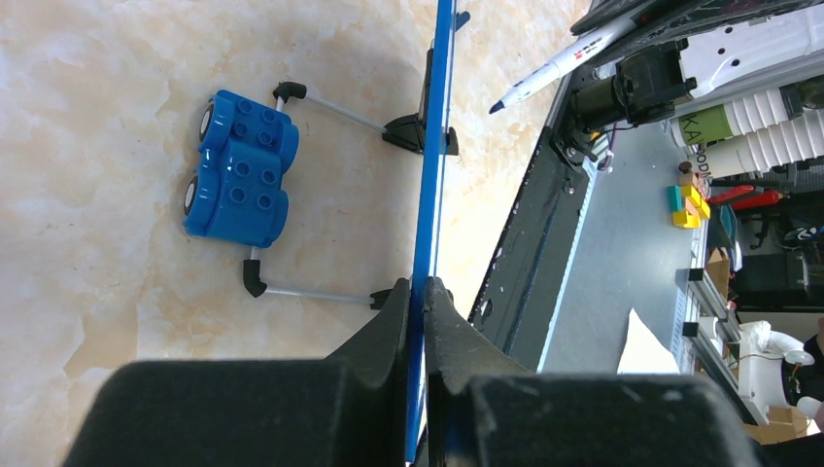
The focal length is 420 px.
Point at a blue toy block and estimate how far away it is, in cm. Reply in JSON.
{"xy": [235, 203], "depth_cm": 24.1}
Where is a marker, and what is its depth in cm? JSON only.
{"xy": [601, 36], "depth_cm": 18.6}
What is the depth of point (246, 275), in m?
0.274
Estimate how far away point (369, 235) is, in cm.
34.9
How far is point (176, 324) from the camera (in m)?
0.249
